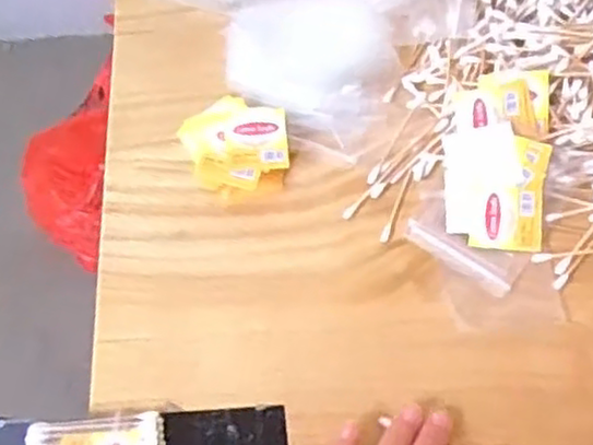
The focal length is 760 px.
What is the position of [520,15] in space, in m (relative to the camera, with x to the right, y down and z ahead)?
(0.156, -0.144, 0.520)

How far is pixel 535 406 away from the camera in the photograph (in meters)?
0.430

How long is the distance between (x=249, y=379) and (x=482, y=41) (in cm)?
26.6

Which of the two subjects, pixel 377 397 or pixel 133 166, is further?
pixel 133 166

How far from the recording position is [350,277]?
46.3 cm

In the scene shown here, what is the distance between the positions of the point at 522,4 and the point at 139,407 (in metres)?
0.363

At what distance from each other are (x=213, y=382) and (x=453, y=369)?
0.452 ft

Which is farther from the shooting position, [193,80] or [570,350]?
[193,80]

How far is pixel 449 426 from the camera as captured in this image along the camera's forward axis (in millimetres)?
423

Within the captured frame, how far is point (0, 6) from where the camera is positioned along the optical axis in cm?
137.4

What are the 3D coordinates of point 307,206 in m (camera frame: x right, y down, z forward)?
(0.007, -0.011, 0.484)

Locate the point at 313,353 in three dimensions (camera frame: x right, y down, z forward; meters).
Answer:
(0.010, 0.075, 0.445)

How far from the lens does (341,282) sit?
0.462m

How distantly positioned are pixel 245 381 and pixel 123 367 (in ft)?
0.233

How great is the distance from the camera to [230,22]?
0.529m

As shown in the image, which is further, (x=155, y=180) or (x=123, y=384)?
(x=155, y=180)

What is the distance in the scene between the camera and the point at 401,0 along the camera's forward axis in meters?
0.530

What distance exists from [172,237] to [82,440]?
0.128m

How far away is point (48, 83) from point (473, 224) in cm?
88.1

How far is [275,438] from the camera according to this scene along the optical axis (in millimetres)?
431

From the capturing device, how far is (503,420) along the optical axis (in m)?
0.428
